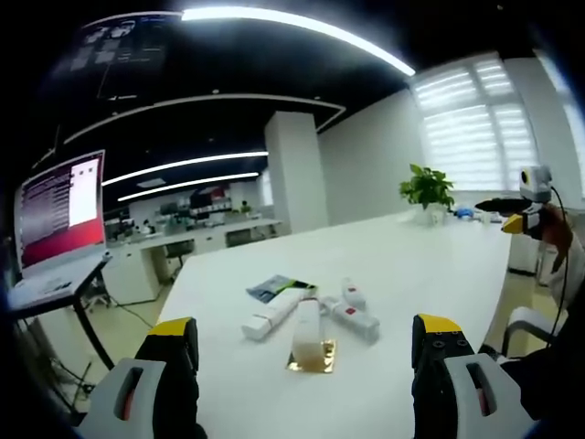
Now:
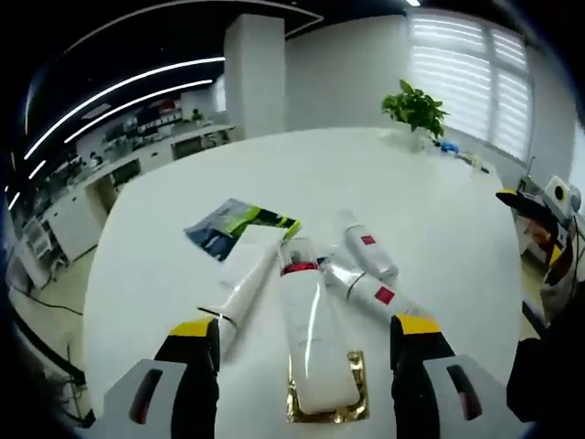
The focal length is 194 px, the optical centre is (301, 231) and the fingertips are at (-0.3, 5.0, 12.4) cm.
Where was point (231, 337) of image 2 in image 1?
[268, 329]
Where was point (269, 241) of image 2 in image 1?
[297, 294]
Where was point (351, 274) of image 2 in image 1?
[335, 304]
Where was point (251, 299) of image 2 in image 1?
[282, 318]
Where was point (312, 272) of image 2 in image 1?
[313, 300]
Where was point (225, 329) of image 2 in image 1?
[264, 324]
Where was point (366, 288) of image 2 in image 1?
[341, 308]
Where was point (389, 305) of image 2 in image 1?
[352, 315]
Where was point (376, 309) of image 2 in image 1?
[346, 318]
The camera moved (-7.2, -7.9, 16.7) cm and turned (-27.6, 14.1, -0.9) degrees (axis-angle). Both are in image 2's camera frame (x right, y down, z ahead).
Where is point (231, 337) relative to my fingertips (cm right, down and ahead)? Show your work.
In image 1: (268, 329)
Lens distortion: large, but it has little effect on this depth
Without the rotation = (268, 329) rotated by (27.6, -14.1, 0.9) degrees = (221, 230)
Shift in y = 230 - 337 = -107 px
Pixels from centre = 230 - 231 = -1 px
Depth = (focal length * move down - pixels from centre * move ahead) / shift = (194 * (-7.9) - (-1) * 16.7) / (-107) = (-1532.6 - (-16.7)) / (-107) = -1515.9 / (-107) = 14.2 cm
Right of the camera ~ -6.0 cm
Down from the camera ~ 9.1 cm
From the fingertips = (right, down, depth) - fingertips = (-6.0, 9.1, 14.2) - (-0.3, 5.0, 12.4) = (-5.7, 4.1, 1.8) cm
Is that point where the fingertips would close? no
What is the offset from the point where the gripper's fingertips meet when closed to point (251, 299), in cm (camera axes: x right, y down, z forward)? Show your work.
In image 1: (282, 318)
Lens distortion: too large to triangulate
Estimated depth ~ 18.1 cm
Right of the camera ~ -5.0 cm
Down from the camera ~ 6.8 cm
From the fingertips = (right, down, depth) - fingertips = (-5.0, 6.8, 18.1) - (-0.3, 5.0, 12.4) = (-4.7, 1.8, 5.7) cm
Is that point where the fingertips would close? no
